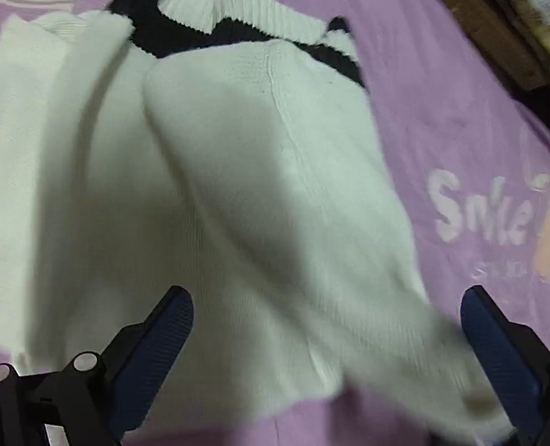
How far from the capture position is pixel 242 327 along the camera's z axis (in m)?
0.17

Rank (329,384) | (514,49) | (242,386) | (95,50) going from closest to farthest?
(95,50), (242,386), (329,384), (514,49)

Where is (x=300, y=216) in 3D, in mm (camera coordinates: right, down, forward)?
(10, -3, 138)

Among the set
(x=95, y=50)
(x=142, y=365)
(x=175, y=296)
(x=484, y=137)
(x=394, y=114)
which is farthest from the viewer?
(x=484, y=137)

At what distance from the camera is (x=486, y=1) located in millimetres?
420

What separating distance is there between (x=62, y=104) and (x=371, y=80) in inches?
8.69

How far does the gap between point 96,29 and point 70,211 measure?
0.09 metres

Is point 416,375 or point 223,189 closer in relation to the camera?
point 416,375

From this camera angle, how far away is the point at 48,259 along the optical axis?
4.91 inches

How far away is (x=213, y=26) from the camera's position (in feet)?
0.57

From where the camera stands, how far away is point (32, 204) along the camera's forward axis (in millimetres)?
126

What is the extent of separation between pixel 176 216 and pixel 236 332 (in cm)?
6.5

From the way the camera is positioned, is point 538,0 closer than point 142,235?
No

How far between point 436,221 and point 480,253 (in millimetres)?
90

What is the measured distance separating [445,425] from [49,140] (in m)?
0.20

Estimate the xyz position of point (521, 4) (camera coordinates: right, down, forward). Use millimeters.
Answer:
(424, -387, 401)

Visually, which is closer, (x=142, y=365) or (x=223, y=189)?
(x=142, y=365)

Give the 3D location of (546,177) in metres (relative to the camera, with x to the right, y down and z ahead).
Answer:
(0.413, -0.064, 0.408)

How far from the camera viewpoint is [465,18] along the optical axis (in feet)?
1.53

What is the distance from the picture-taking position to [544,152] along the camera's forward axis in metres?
0.44

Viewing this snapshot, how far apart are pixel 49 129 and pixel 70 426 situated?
0.13m

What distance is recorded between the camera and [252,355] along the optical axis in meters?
0.17

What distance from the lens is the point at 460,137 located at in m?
0.30
